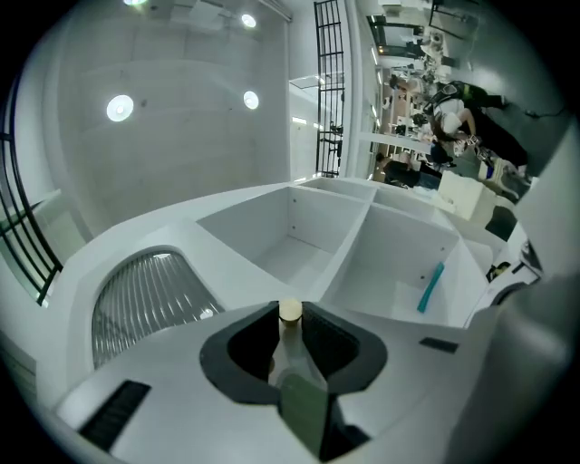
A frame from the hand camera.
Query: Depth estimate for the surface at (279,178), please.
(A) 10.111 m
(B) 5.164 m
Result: (B) 5.164 m
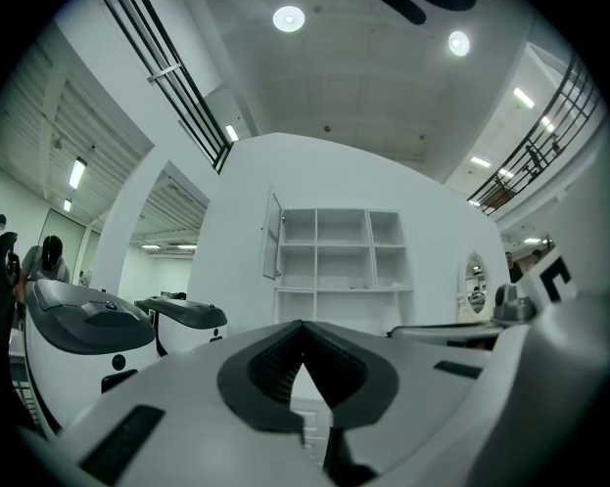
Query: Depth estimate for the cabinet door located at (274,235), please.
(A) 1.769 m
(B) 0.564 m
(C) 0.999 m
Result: (C) 0.999 m
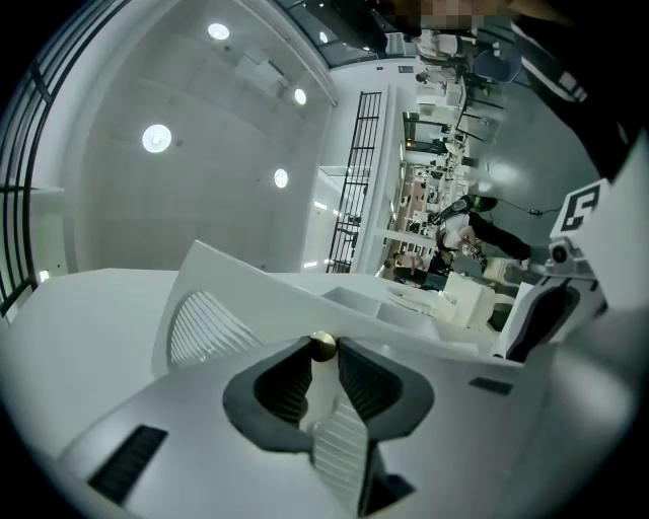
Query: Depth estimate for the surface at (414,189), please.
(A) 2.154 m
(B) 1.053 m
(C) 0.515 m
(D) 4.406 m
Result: (D) 4.406 m
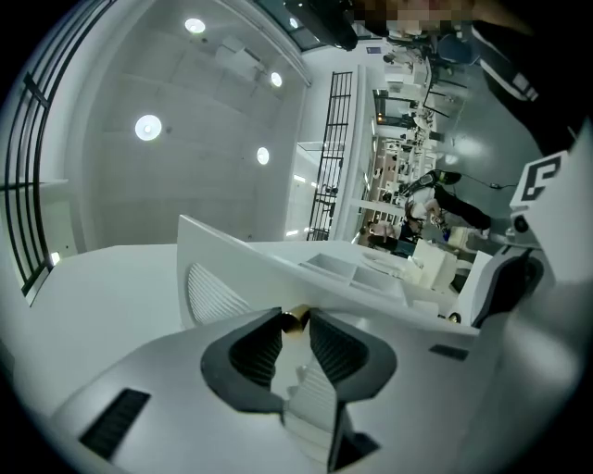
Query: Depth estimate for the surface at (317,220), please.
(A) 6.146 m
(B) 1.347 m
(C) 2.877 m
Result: (A) 6.146 m
